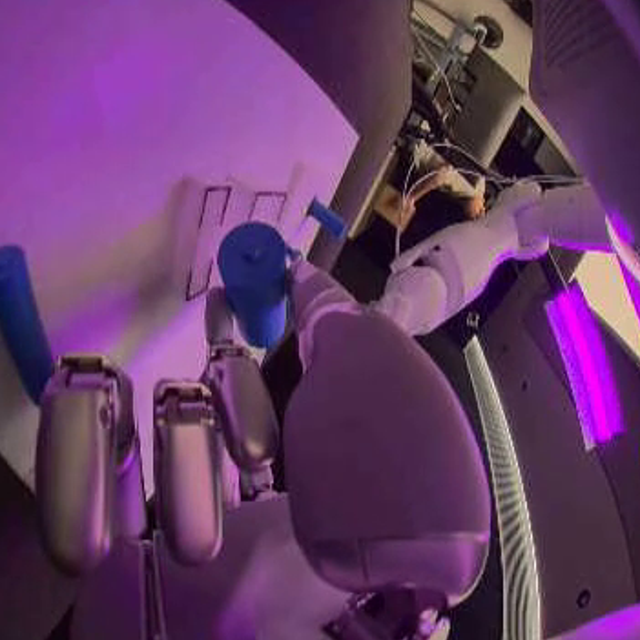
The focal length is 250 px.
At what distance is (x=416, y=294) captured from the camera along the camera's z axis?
35.6cm

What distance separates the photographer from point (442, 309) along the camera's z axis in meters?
0.363

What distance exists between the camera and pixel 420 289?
0.357 metres

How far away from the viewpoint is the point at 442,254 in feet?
1.219

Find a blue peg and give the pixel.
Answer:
[15, 312]

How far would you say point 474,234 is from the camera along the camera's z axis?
0.379 meters

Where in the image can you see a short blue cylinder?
(254,276)
